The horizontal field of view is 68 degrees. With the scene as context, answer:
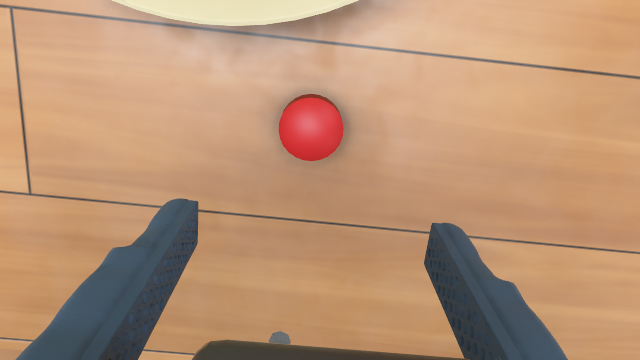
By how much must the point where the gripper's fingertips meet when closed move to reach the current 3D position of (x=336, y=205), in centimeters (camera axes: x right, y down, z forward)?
(1.3, -0.1, 15.6)

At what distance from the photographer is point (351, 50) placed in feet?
0.949

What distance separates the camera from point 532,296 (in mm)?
349

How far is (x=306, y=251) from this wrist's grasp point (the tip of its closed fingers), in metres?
0.171

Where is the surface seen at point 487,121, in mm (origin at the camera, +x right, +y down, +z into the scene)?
(108, -38, 304)

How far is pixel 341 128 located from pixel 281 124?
0.121ft

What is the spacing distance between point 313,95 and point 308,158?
0.128 feet

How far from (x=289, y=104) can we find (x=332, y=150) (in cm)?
3.9

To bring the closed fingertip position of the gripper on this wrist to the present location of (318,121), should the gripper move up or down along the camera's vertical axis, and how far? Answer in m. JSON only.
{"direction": "up", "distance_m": 0.054}

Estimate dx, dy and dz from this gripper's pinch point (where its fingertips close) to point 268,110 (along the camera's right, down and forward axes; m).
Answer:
(-0.031, -0.063, 0.134)

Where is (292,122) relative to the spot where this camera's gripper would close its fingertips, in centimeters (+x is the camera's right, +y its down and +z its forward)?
(-1.4, -5.3, 11.7)

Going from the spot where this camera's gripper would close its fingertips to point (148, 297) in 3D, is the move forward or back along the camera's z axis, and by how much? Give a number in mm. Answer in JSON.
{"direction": "back", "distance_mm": 55}

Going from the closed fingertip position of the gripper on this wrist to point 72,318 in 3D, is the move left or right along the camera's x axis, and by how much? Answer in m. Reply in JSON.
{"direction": "left", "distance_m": 0.049}

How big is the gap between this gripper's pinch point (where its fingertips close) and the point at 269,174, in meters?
0.153

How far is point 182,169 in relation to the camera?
31.4 cm

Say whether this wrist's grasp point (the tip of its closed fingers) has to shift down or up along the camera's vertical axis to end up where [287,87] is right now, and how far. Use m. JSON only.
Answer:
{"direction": "up", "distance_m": 0.077}

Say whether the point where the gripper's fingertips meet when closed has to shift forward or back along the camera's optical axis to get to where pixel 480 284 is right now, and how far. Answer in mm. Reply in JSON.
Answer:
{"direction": "back", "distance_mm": 41}

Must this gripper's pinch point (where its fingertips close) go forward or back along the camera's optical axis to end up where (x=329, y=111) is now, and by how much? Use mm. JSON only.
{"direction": "forward", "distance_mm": 117}

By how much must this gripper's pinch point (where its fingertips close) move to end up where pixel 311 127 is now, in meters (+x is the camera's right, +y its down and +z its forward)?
(-0.003, -0.050, 0.116)

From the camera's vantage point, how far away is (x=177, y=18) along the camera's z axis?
0.227m
